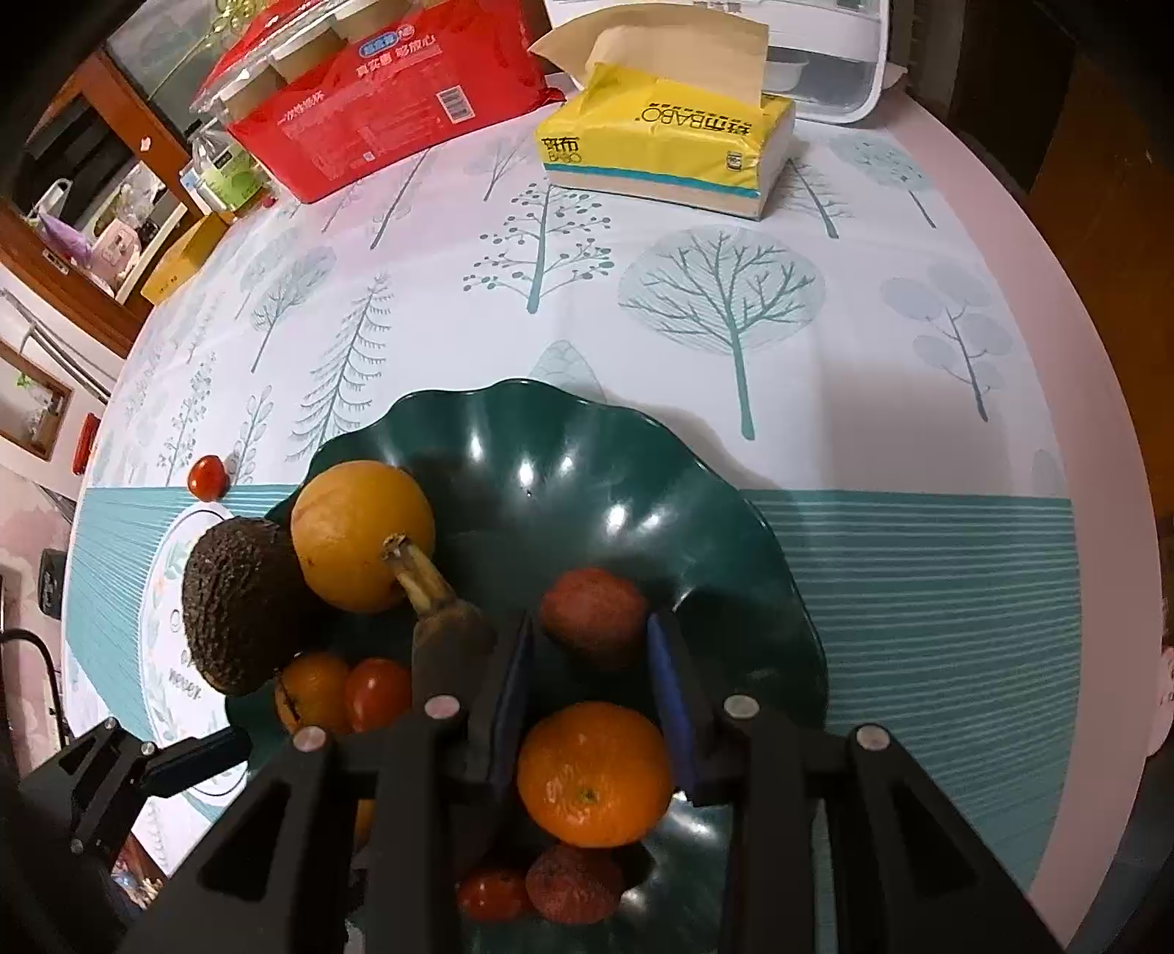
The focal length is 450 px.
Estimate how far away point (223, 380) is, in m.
0.26
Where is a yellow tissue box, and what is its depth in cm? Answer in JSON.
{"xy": [661, 143], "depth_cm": 17.0}
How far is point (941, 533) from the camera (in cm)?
13.2
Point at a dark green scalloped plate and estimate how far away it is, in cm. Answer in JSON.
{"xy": [557, 439], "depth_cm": 15.1}
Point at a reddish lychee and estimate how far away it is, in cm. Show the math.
Location: (594, 616)
Edges: (576, 651), (614, 574)
Size in pixels = √((614 − 576)² + (651 − 574)²) = 86 px
Actual size ≈ 2.4 cm
Depth = focal length × actual size ÷ size in pixels = 450 × 2.4 ÷ 86 = 12.6 cm
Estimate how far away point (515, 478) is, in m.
0.16
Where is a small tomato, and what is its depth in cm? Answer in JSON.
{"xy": [208, 477], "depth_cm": 20.5}
